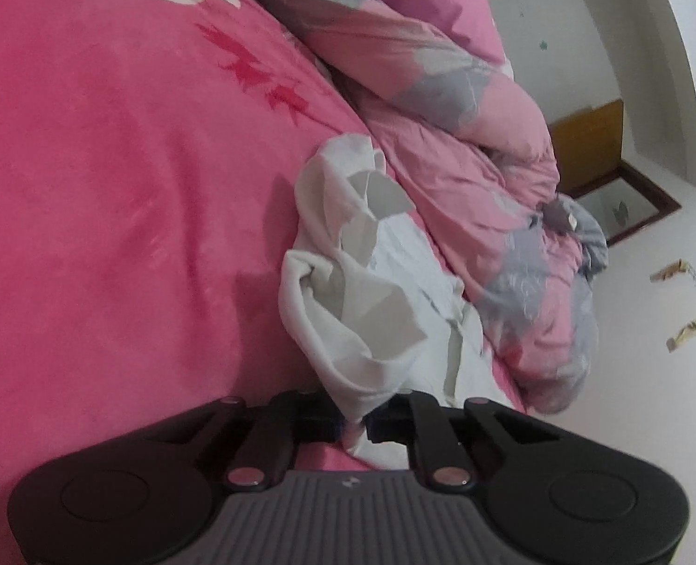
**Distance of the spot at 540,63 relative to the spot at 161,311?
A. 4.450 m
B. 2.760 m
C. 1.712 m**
B. 2.760 m

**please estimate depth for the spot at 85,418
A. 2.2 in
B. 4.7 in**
A. 2.2 in

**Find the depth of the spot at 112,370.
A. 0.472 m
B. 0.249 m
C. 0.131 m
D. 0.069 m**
D. 0.069 m

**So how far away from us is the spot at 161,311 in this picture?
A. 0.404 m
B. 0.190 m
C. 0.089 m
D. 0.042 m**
C. 0.089 m

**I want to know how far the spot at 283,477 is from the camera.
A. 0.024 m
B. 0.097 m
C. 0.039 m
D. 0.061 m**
D. 0.061 m

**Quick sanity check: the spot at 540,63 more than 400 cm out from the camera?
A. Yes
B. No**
B. No

